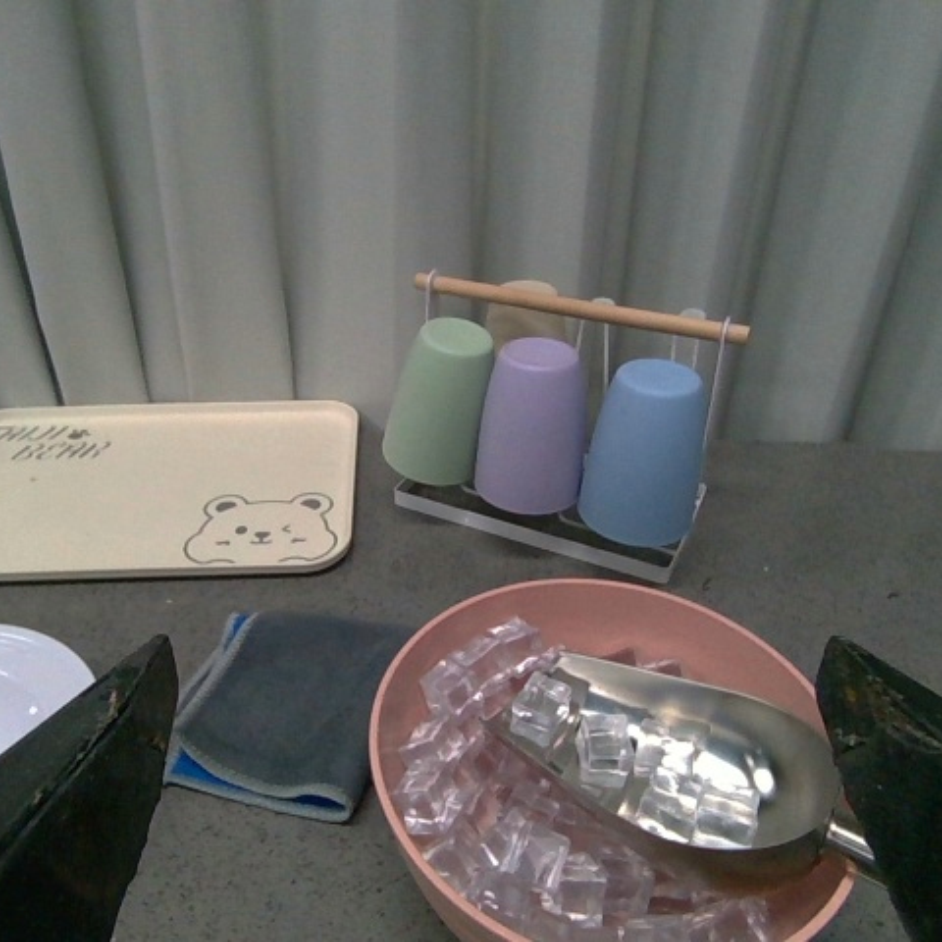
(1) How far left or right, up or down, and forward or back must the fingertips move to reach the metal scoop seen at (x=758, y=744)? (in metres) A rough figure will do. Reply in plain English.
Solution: About 0.13 meters to the right, 0.18 meters down and 0.15 meters forward.
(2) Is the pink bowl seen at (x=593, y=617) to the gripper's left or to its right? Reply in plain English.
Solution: Confirmed: right.
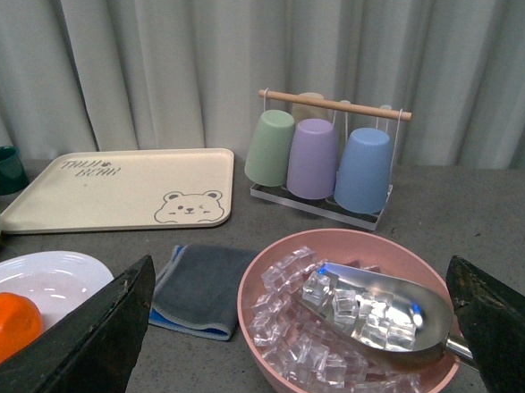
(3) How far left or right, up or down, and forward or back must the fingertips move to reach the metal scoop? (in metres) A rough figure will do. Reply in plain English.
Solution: About 0.13 meters to the right, 0.18 meters down and 0.15 meters forward.
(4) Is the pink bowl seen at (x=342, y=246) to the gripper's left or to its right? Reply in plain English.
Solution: Confirmed: right.
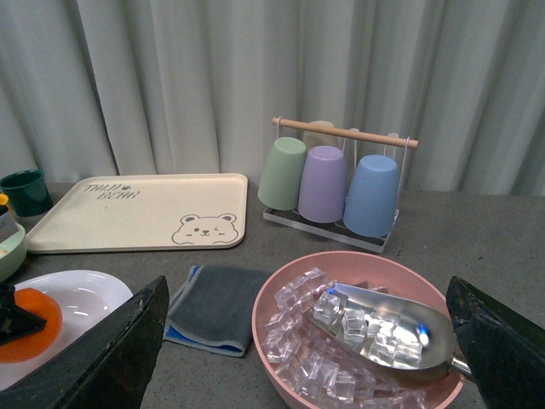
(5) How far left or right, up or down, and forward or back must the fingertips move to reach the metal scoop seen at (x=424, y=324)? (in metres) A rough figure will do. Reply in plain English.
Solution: About 0.13 meters to the right, 0.18 meters down and 0.14 meters forward.
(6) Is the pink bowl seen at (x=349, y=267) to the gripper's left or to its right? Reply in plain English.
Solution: Confirmed: right.
